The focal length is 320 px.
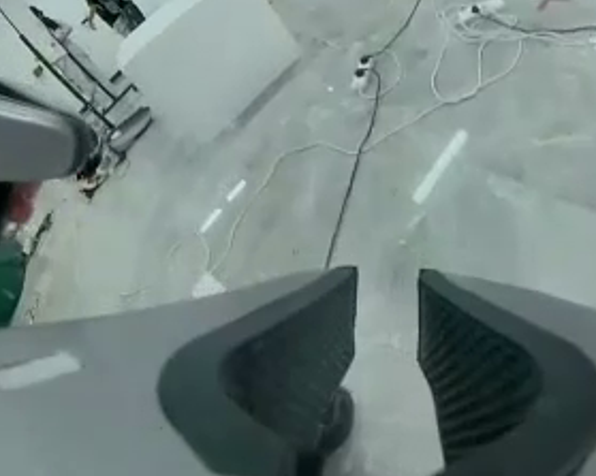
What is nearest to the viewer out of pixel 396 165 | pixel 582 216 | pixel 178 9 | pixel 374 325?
pixel 582 216

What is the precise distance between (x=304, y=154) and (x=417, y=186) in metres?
0.509

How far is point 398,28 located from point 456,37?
0.353 metres

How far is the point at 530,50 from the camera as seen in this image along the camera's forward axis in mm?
726

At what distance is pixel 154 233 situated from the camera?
64.33 inches

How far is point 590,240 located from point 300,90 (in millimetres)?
1334

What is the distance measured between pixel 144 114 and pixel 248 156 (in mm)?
1799

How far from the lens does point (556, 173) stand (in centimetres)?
59.7

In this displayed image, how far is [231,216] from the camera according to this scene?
4.301ft

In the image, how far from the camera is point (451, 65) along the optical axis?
0.920 metres

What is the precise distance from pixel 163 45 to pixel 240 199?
81.1cm

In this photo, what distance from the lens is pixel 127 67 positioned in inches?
52.49

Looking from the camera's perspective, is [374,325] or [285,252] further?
[285,252]

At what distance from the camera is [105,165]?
2.534m

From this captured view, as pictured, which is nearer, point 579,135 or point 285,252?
point 579,135

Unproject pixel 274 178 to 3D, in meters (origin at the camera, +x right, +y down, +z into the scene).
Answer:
(-0.094, -0.221, 1.251)

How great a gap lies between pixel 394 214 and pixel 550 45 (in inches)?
30.29

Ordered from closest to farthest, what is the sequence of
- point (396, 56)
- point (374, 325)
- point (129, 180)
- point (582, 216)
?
point (582, 216)
point (374, 325)
point (396, 56)
point (129, 180)

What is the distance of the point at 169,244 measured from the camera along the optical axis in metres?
1.504

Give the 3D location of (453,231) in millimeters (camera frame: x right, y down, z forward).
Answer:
(366, 3, 731)

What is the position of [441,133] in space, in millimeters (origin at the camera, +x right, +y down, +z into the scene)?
(418, -292, 851)

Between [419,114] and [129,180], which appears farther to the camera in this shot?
[129,180]

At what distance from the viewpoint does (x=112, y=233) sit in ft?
6.442
